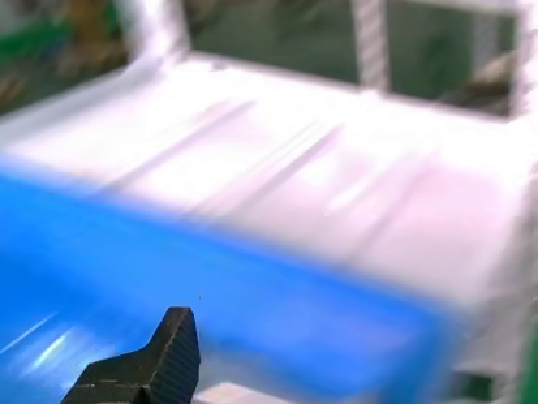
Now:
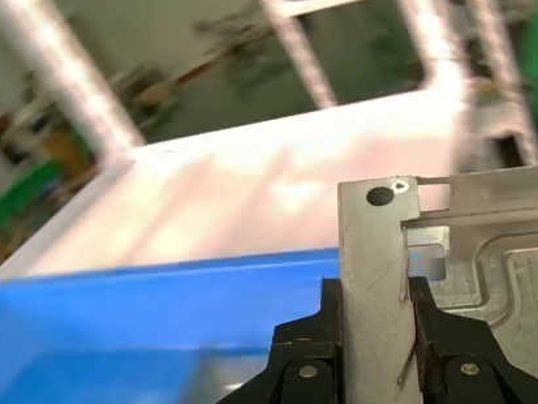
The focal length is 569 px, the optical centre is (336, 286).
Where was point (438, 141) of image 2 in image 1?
[497, 190]
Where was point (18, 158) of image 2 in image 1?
[34, 3]
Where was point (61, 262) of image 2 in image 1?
[47, 152]
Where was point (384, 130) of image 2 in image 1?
[447, 156]
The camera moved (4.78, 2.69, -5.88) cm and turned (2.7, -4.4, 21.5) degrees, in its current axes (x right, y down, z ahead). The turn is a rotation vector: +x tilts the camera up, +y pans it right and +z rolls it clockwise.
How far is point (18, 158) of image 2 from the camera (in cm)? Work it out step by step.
Match in image 1: (34, 3)
Lens distortion: small
Without the rotation = (34, 3) rotated by (-2.7, 4.4, -21.5) degrees = (20, 160)
Disparity in x = 20 - 18 = 2 px, too small to triangulate
Estimated depth ~ 425.5 cm
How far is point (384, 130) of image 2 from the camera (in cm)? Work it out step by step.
Match in image 1: (447, 156)
Lens distortion: small
Without the rotation = (447, 156) rotated by (-2.7, 4.4, -21.5) degrees = (440, 142)
Disparity in x = 440 - 384 = 56 px
Pixels from centre = 440 - 336 = 104 px
Depth = (focal length * move right - pixels from centre * move ahead) / disparity = (569 * 4.78 - 104 * (-5.88)) / 56 = (2719.82 - (-611.52)) / 56 = 3331.34 / 56 = 59.5 cm
